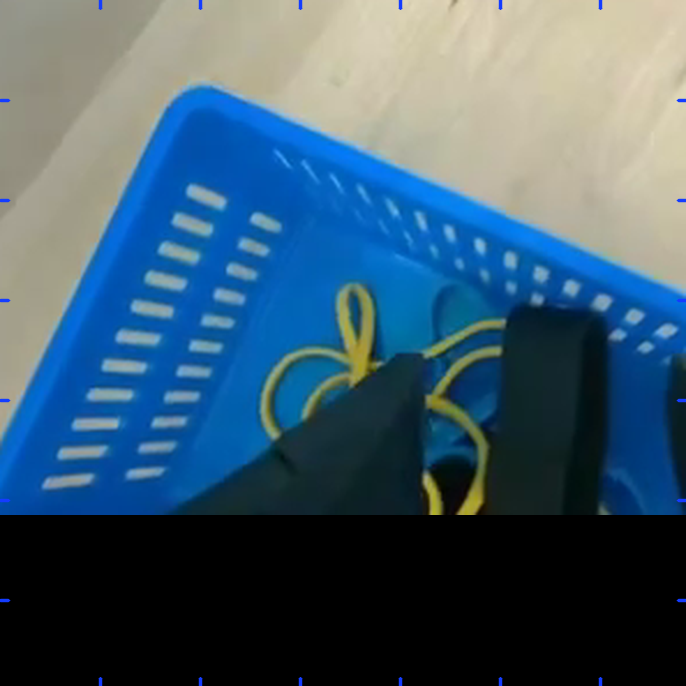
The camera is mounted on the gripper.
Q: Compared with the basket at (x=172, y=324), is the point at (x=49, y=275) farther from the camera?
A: Yes.
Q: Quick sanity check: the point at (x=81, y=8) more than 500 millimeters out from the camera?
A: No.
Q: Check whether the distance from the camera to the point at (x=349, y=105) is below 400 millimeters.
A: Yes.
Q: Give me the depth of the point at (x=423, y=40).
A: 210 millimeters.
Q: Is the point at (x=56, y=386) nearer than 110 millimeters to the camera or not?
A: No.
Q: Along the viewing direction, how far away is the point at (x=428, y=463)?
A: 174 millimeters.
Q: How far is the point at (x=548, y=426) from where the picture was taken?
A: 151 millimeters.
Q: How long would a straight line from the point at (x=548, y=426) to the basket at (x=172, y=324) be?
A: 91 millimeters.
